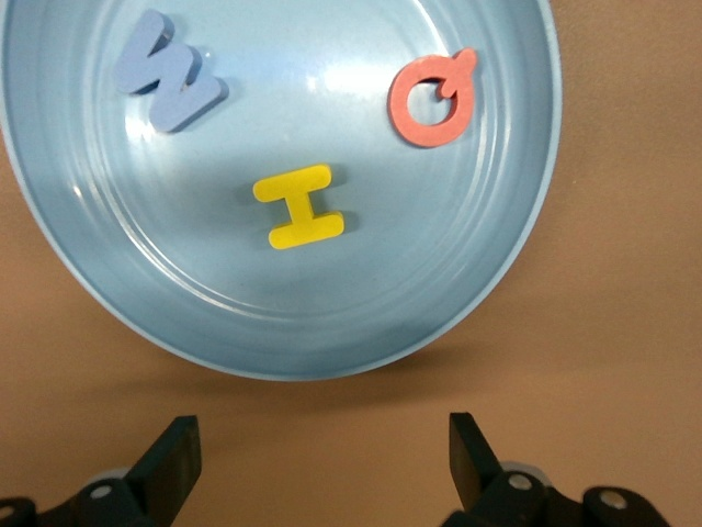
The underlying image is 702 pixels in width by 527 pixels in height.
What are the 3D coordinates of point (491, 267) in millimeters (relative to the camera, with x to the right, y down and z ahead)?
(54, 1, 165)

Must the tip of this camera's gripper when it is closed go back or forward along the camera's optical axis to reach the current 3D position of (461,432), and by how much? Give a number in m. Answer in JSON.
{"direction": "back", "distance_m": 0.031}

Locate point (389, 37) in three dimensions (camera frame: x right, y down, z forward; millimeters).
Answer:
(14, -85, 158)

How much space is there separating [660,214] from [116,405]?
27.3cm

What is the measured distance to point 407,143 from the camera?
169 millimetres

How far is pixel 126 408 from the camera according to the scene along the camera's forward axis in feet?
0.71

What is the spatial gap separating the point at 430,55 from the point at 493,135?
0.125 ft

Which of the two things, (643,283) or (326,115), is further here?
(643,283)

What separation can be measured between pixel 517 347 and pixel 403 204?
0.09 metres

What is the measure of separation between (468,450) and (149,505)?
8.9 cm

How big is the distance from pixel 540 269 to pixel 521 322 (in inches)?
1.04

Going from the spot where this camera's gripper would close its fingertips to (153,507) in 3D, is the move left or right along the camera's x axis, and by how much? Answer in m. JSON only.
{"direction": "left", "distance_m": 0.043}

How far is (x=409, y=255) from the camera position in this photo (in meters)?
0.18

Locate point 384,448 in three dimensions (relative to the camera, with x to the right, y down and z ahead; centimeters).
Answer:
(1.6, 9.6, 22.2)

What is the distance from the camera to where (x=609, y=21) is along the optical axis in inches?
6.26

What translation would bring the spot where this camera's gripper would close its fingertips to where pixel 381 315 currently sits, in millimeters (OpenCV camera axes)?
(23, -38, 21)

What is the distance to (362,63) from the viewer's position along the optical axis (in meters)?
0.16

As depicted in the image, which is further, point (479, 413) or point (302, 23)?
point (479, 413)

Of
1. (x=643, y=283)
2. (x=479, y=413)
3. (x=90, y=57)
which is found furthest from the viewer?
(x=479, y=413)

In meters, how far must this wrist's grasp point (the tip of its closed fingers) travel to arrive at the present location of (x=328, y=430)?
0.06

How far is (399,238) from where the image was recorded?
7.12 inches

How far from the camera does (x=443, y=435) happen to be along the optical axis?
0.22 meters

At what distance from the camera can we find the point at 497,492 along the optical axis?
0.10m

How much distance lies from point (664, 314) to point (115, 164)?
251 mm

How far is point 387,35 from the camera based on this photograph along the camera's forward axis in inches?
6.21

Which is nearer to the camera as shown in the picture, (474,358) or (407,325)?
(407,325)

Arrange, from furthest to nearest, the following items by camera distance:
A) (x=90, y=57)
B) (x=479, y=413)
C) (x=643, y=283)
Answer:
(x=479, y=413), (x=643, y=283), (x=90, y=57)
